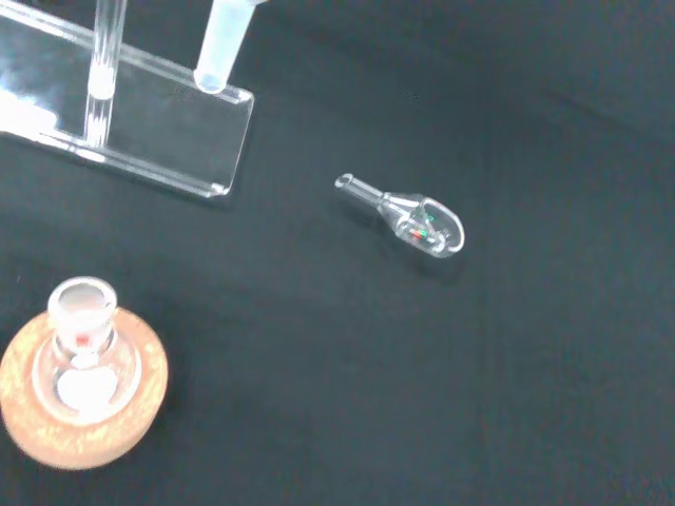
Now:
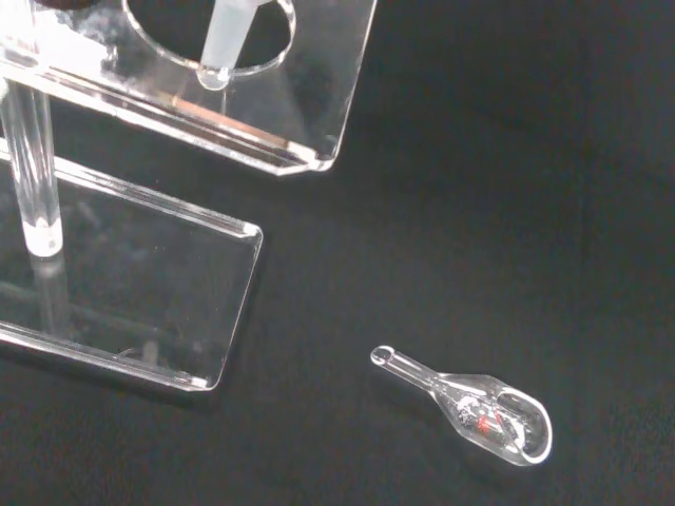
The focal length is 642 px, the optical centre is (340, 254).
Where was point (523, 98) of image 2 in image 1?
[442, 23]
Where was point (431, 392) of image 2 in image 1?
[378, 207]
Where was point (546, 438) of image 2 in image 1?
[460, 236]
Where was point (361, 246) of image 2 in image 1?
[324, 114]
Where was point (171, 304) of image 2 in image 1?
[190, 140]
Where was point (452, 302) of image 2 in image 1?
[393, 156]
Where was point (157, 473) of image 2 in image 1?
[191, 243]
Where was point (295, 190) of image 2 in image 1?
[274, 73]
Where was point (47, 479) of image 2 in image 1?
[116, 239]
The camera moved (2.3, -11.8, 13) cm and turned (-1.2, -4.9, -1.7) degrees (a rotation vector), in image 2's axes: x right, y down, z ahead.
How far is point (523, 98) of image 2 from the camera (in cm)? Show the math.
In image 1: (442, 23)
Lens distortion: small
With the camera's turn undone = (442, 23) rotated by (1.2, 4.9, 1.7) degrees = (507, 7)
Shift in y = 7 - 98 = -91 px
Pixels from centre = 7 - 254 = -247 px
Depth = (focal length * move down - pixels from centre * move ahead) / shift = (642 * (-11.8) - (-247) * 13) / (-91) = (-7575.6 - (-3211)) / (-91) = -4364.6 / (-91) = 48.0 cm
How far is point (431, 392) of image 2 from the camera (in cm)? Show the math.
In image 1: (378, 207)
Lens distortion: small
With the camera's turn undone = (378, 207) rotated by (1.2, 4.9, 1.7) degrees = (435, 195)
Shift in y = 195 - 392 = -197 px
Pixels from centre = 195 - 254 = -59 px
Depth = (focal length * move down - pixels from centre * move ahead) / shift = (642 * (-11.8) - (-59) * 13) / (-197) = (-7575.6 - (-767)) / (-197) = -6808.6 / (-197) = 34.6 cm
